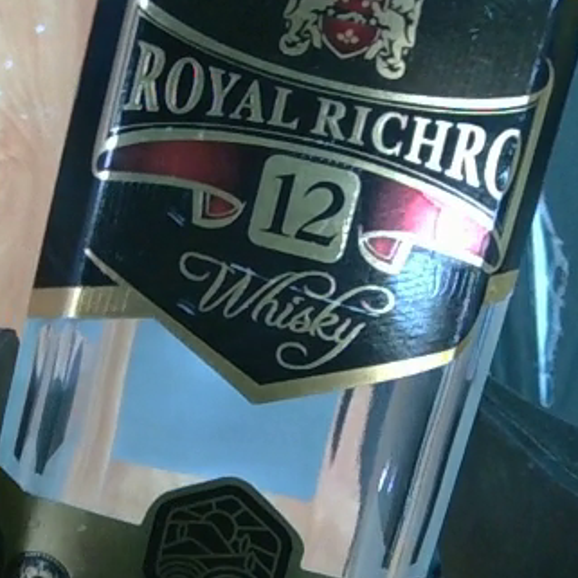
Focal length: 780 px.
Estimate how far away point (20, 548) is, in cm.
9.8
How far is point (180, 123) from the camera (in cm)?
9.6
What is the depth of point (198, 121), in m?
0.095
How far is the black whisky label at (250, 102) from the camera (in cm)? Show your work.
Real span ≈ 5.8 cm
Opposite edges: (89, 62), (528, 173)
Apparent span = sqrt((528 - 89)^2 + (173 - 62)^2) = 453 px
Depth = focal length * real span / apparent span = 780 * 5.8 / 453 = 10.0 cm
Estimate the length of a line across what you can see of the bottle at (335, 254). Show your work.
Real span ≈ 6.2 cm
Opposite edges: (54, 192), (509, 293)
Apparent span = sqrt((509 - 54)^2 + (293 - 192)^2) = 466 px
